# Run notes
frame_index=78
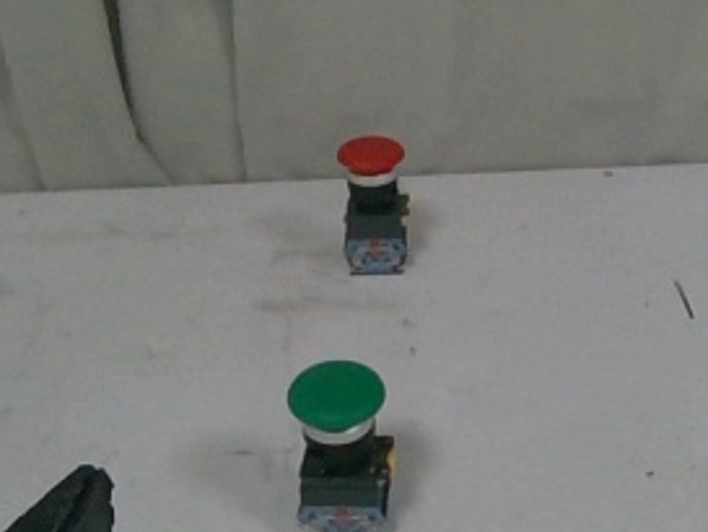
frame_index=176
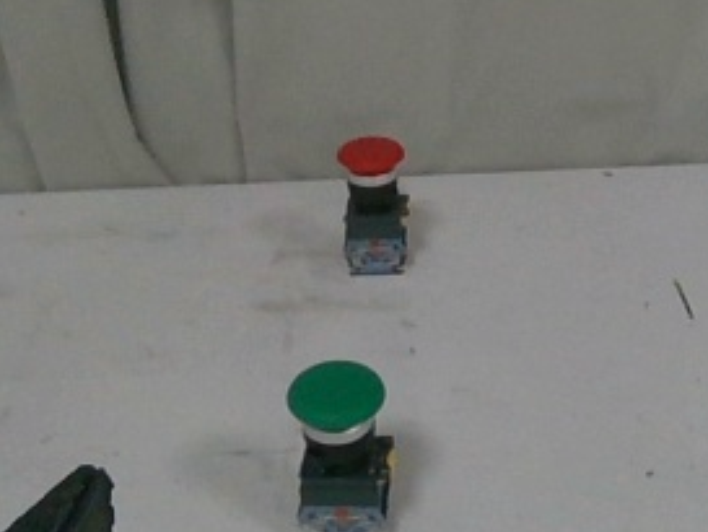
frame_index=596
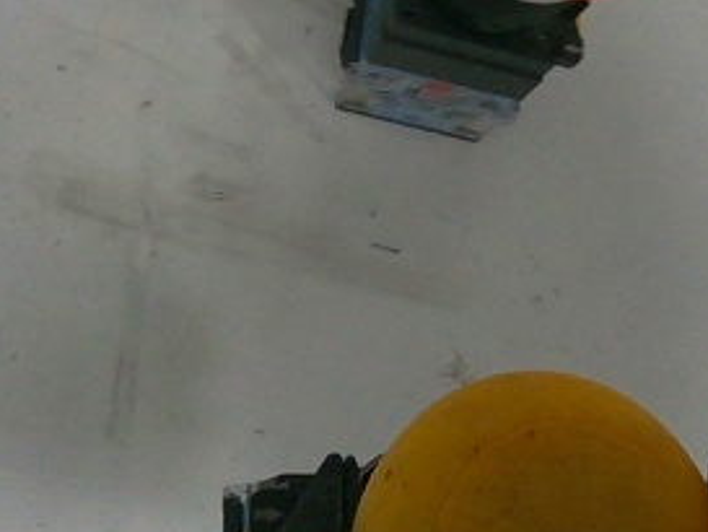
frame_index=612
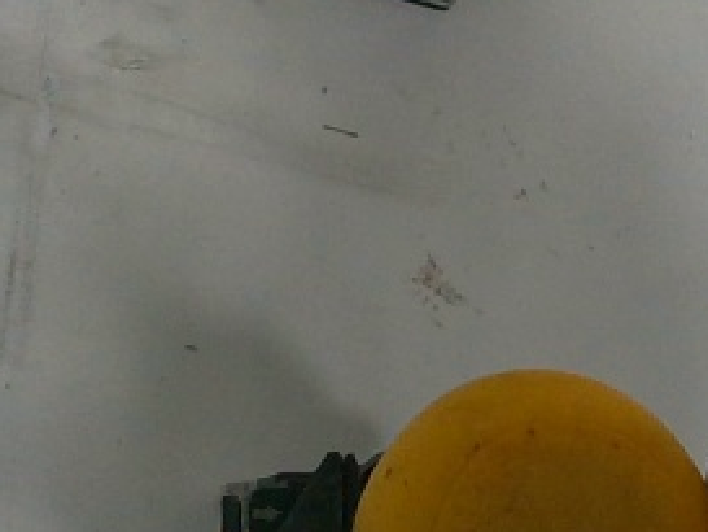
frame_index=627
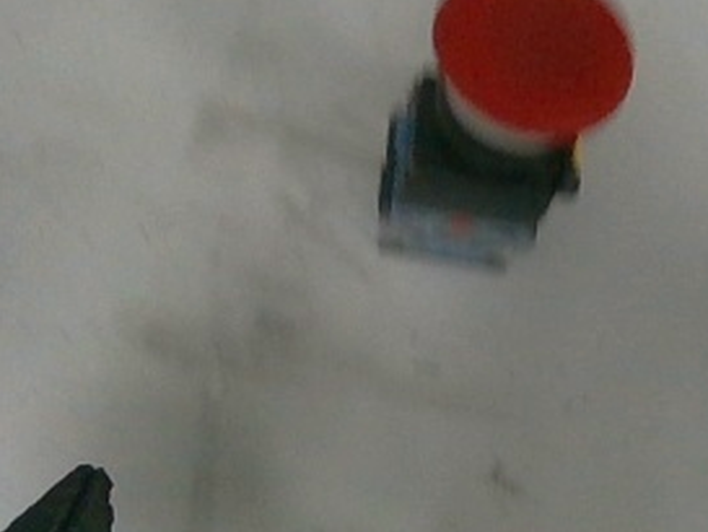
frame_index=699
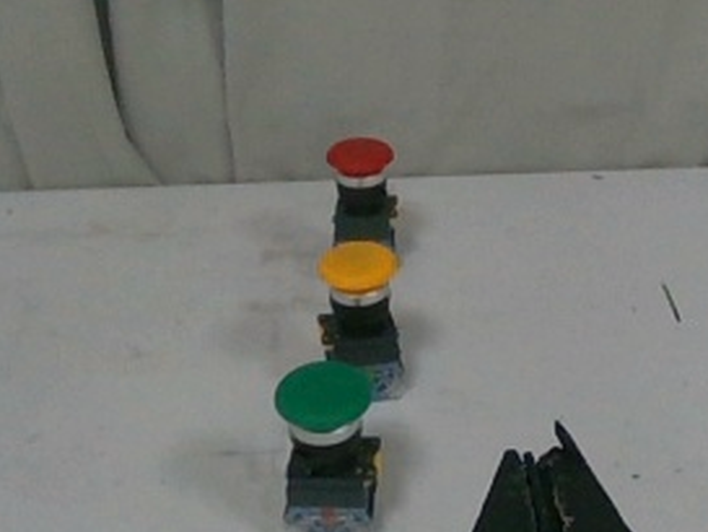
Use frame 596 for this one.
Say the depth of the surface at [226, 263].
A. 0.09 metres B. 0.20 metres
B.

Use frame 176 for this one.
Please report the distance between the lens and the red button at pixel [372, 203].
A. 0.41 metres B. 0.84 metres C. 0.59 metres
C.

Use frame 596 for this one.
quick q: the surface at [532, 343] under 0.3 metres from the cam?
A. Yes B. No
A.

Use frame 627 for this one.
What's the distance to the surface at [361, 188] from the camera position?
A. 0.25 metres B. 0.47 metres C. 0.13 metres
A.

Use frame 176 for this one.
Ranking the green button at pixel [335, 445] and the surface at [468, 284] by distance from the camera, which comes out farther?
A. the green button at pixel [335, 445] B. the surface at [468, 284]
B.

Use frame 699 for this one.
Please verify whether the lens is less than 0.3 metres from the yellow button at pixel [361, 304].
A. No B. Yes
A.

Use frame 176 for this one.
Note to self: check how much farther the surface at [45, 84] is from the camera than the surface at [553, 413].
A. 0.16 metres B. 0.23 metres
A.

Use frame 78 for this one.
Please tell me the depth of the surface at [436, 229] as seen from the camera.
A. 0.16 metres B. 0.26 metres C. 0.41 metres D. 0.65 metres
D.

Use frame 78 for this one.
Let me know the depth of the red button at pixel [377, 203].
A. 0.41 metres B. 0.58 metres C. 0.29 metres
B.

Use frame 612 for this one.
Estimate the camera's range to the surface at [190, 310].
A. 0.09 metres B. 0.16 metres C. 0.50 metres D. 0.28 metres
B.

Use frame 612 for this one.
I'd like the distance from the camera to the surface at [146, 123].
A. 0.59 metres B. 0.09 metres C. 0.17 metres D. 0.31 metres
C.

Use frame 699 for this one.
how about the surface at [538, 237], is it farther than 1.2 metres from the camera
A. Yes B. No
B.

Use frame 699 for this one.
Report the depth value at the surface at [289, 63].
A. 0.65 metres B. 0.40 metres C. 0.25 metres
A.

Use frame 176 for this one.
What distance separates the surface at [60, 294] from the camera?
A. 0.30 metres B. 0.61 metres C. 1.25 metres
B.

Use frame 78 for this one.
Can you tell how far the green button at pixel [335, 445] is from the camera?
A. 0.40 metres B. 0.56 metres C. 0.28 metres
A.

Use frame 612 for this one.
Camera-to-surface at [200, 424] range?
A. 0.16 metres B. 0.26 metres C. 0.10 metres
A.

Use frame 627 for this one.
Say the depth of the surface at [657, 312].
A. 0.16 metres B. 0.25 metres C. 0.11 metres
B.

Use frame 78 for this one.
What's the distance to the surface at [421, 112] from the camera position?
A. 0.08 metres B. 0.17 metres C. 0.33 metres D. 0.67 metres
D.

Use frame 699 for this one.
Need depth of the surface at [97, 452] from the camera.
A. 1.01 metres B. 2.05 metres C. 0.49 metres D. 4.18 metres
C.

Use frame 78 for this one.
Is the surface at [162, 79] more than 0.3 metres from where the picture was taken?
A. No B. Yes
B.

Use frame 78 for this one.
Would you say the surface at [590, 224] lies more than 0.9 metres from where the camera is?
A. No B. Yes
A.

